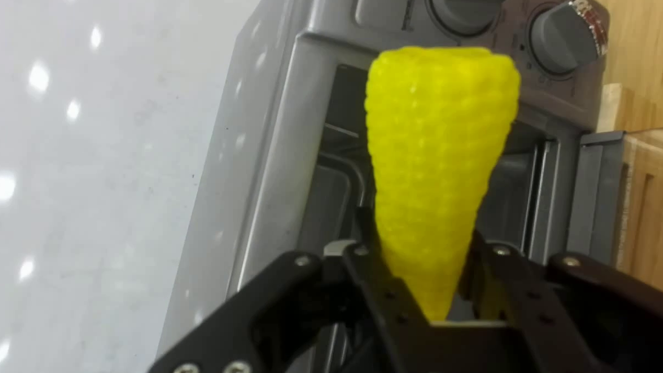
Operator: What's the camera depth reading for the corn at (439, 165)? Use a full sentence.
Robot: The distance from the camera to the corn at (439, 165) is 116 millimetres.
Operator: Need depth of the surface at (590, 95) from the camera. Use a full sentence.
Robot: Measured from the camera, the surface at (590, 95) is 233 millimetres away.
Operator: For this photo, is the surface at (427, 23) or the surface at (153, 147) closer to the camera? Use a full sentence.
Robot: Comparing how far the surface at (427, 23) and the surface at (153, 147) are from the camera, the nearer is the surface at (427, 23).
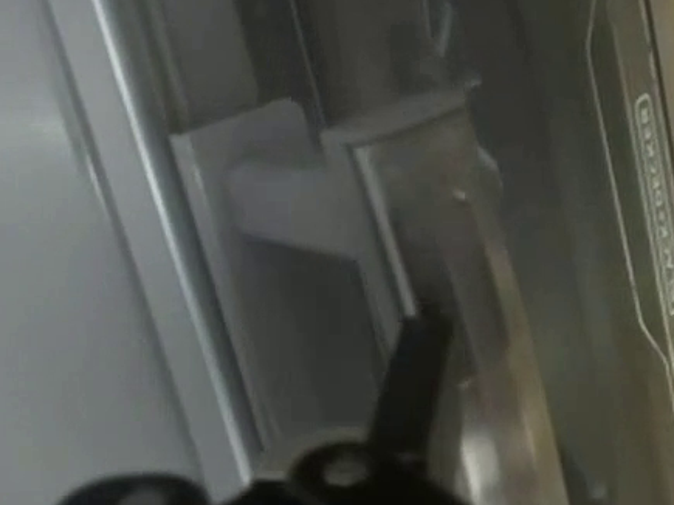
Operator: What's the camera depth reading for the door handle at (502, 380)? Use a full sentence.
Robot: The distance from the camera to the door handle at (502, 380) is 171 millimetres.
Operator: Need depth of the surface at (358, 90) from the camera. Use a full sentence.
Robot: Measured from the camera, the surface at (358, 90) is 364 millimetres away.
Operator: For this photo, is the surface at (434, 432) or the surface at (48, 211) closer to the camera? Use a full sentence.
Robot: Comparing how far the surface at (434, 432) and the surface at (48, 211) are from the camera, the nearer is the surface at (434, 432).
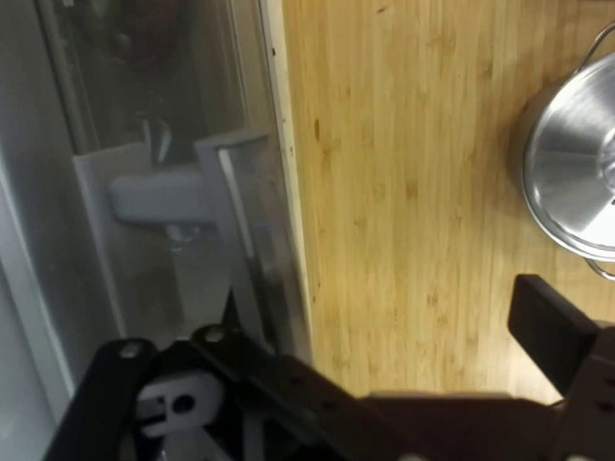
Operator: What's the camera depth reading for the lidded steel pot at (583, 192)? Use a full sentence.
Robot: The distance from the camera to the lidded steel pot at (583, 192) is 272 millimetres.
Operator: Need depth of the surface at (241, 423) from the camera. Use a full sentence.
Robot: Measured from the camera, the surface at (241, 423) is 100 millimetres away.
Operator: For this photo, is the surface at (602, 198) or the surface at (431, 115) closer to the camera? Use a full sentence.
Robot: Comparing how far the surface at (602, 198) and the surface at (431, 115) are from the camera, the nearer is the surface at (602, 198).
